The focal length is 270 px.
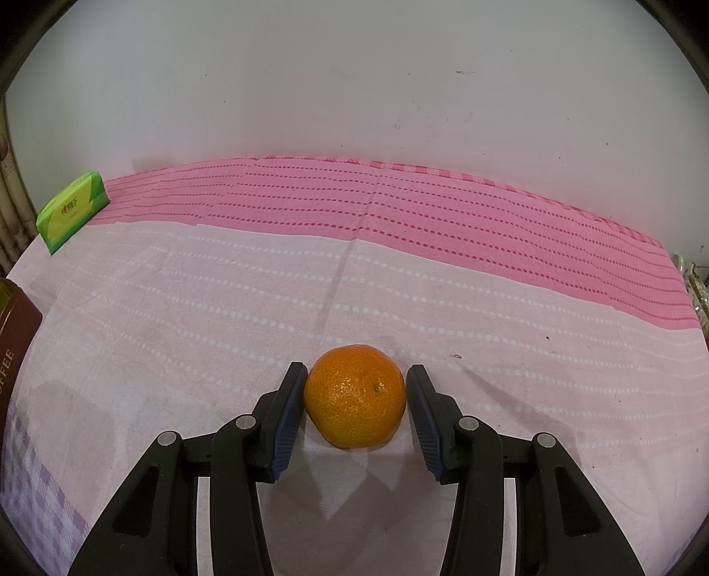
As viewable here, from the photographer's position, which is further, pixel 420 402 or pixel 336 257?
pixel 336 257

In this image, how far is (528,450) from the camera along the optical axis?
0.205ft

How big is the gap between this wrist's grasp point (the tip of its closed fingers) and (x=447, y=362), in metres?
0.046

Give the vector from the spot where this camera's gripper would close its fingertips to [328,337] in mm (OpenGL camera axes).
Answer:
(-15, 18, -10)

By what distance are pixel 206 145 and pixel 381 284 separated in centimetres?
32.8

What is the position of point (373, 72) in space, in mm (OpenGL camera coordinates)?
(18, 230, -203)

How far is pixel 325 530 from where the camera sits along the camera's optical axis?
8.0 cm

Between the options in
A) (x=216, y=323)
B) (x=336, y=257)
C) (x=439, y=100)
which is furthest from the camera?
(x=439, y=100)

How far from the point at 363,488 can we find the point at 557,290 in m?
0.187

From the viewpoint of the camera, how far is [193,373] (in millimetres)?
122

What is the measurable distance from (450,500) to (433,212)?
0.204 m

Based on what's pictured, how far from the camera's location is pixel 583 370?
123 millimetres

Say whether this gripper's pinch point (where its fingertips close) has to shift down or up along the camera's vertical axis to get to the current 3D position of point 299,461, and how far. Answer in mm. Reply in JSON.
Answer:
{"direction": "down", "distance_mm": 31}

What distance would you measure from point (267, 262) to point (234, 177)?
0.528 feet

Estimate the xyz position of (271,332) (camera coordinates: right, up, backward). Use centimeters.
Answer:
(-4.5, -1.7, -14.0)

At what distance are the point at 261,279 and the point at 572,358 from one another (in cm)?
20.5

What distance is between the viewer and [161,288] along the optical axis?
0.522 feet

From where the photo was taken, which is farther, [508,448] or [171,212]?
[171,212]

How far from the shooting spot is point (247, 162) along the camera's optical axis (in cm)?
28.2

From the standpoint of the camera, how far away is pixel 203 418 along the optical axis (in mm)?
108

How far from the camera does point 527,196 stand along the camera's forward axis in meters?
0.243

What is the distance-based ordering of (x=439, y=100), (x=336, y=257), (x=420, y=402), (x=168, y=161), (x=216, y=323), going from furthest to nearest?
1. (x=168, y=161)
2. (x=439, y=100)
3. (x=336, y=257)
4. (x=216, y=323)
5. (x=420, y=402)

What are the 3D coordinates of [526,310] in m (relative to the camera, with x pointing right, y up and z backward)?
(0.111, -0.006, -0.153)

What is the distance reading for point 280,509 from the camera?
0.278 feet

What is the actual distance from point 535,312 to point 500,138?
0.198 metres

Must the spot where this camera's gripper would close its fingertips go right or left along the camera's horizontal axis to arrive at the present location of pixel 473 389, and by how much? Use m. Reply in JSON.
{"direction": "right", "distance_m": 0.057}
